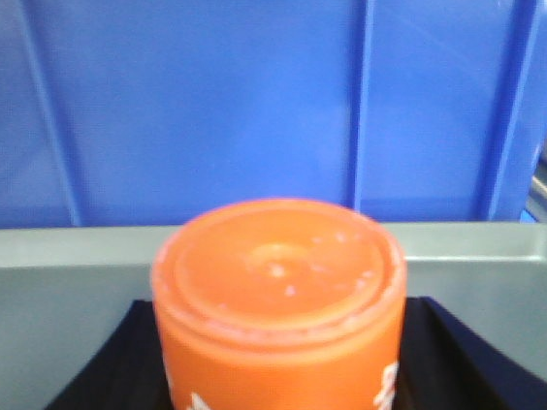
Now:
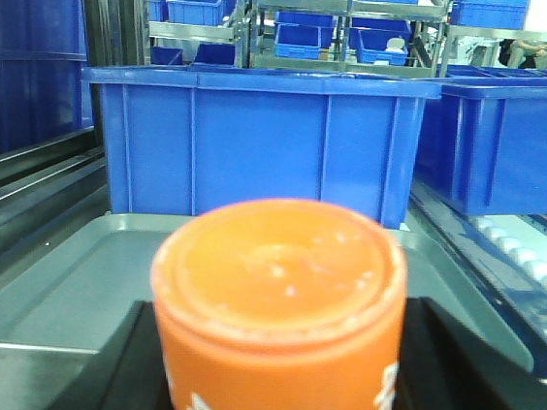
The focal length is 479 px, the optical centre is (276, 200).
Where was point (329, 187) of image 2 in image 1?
[373, 143]
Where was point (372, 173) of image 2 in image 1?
[474, 106]
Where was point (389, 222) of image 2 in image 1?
[501, 207]
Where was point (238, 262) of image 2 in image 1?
moved
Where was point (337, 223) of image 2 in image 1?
moved
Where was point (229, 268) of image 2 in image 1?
moved
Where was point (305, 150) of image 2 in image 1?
[316, 61]
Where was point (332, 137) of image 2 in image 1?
[383, 22]
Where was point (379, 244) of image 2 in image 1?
moved
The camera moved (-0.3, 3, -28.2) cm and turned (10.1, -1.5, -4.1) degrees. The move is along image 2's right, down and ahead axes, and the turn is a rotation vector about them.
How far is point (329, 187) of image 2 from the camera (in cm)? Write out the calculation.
Same point in image 1: (373, 143)
Lens distortion: small
Corrected for the turn = (373, 143) rotated by (-10.1, 1.5, 4.1) degrees = (387, 235)
Shift in x = 387 - 329 = 58 px
Pixels from centre = 387 - 276 = 111 px
Depth = (focal length * move right - pixels from centre * move ahead) / shift = (479 * (-0.3) - 111 * (-28.2)) / 58 = (-143.7 - (-3130.2)) / 58 = 2986.5 / 58 = 51.5 cm
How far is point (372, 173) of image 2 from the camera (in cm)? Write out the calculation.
Same point in image 1: (474, 106)
Lens distortion: small
Corrected for the turn = (474, 106) rotated by (-10.1, 1.5, 4.1) degrees = (489, 206)
Shift in x = 489 - 372 = 117 px
Pixels from centre = 489 - 276 = 213 px
Depth = (focal length * move right - pixels from centre * move ahead) / shift = (479 * (-0.3) - 213 * (-28.2)) / 117 = (-143.7 - (-6006.6)) / 117 = 5862.9 / 117 = 50.1 cm
